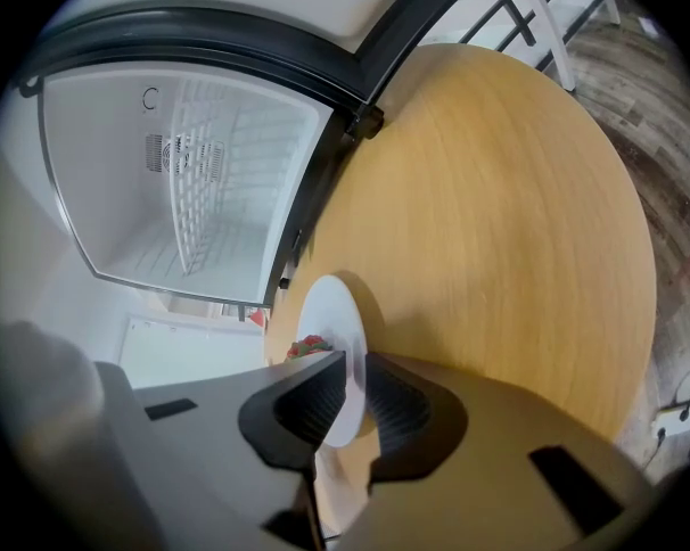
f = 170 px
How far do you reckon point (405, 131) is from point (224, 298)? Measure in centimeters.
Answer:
about 40.6 cm
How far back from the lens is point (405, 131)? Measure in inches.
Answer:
about 4.1 in
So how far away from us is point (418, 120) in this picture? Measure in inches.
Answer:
about 3.6 in
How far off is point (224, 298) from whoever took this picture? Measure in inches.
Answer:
about 12.8 in
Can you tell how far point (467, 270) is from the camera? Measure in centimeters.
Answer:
about 6.4 cm
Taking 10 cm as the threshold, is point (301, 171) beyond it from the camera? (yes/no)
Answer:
yes
